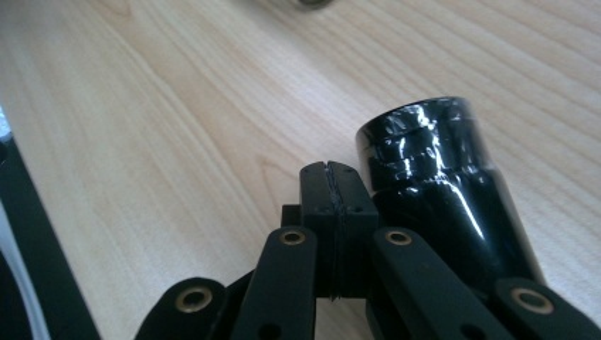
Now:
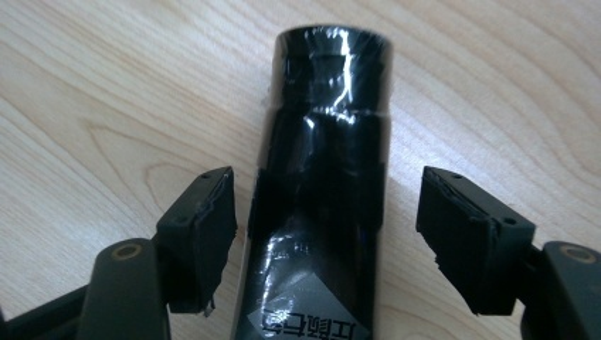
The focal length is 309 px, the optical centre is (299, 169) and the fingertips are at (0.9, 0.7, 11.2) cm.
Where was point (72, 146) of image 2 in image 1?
[245, 177]
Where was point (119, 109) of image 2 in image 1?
[291, 152]
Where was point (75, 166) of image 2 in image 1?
[243, 194]
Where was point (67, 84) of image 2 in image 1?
[254, 126]
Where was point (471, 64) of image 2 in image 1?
out of view
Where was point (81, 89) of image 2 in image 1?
[264, 132]
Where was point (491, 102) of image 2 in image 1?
out of view
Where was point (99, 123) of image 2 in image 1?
[272, 161]
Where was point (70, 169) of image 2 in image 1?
[238, 196]
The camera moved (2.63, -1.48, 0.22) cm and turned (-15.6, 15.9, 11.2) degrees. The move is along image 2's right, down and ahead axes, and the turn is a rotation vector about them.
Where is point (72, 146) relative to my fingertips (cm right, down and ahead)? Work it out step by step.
Same point in image 1: (245, 177)
Lens distortion: small
Corrected for the turn = (245, 177) rotated by (15.6, -15.9, -11.2) degrees = (141, 109)
Disparity in x = 141 − 72 = 69 px
Pixels from centre = 141 − 299 = -158 px
Depth = (focal length × move right − pixels from centre × move ahead) ÷ disparity = (309 × 2.63 − (-158) × 0.22) ÷ 69 = (812.67 − (-34.76)) ÷ 69 = 847.43 ÷ 69 = 12.3 cm
Right of the camera = (x − centre x) × depth ÷ focal length = (72 − 299) × 12.3 ÷ 309 = -9.0 cm
Down from the camera = (y − centre y) × depth ÷ focal length = (146 − 169) × 12.3 ÷ 309 = -0.9 cm
Offset = (right, down, depth) − fingertips = (-9.0, -0.9, 12.3) − (0.9, 0.7, 11.2) = (-9.9, -1.6, 1.1) cm
Between the fingers? no
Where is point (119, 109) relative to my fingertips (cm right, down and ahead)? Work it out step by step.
Same point in image 1: (291, 152)
Lens distortion: small
Corrected for the turn = (291, 152) rotated by (15.6, -15.9, -11.2) degrees = (187, 72)
Disparity in x = 187 − 119 = 68 px
Pixels from centre = 187 − 299 = -112 px
Depth = (focal length × move right − pixels from centre × move ahead) ÷ disparity = (309 × 2.63 − (-112) × 0.22) ÷ 68 = (812.67 − (-24.64)) ÷ 68 = 837.31 ÷ 68 = 12.3 cm
Right of the camera = (x − centre x) × depth ÷ focal length = (119 − 299) × 12.3 ÷ 309 = -7.2 cm
Down from the camera = (y − centre y) × depth ÷ focal length = (109 − 169) × 12.3 ÷ 309 = -2.4 cm
Offset = (right, down, depth) − fingertips = (-7.2, -2.4, 12.3) − (0.9, 0.7, 11.2) = (-8.1, -3.1, 1.1) cm
Between the fingers? no
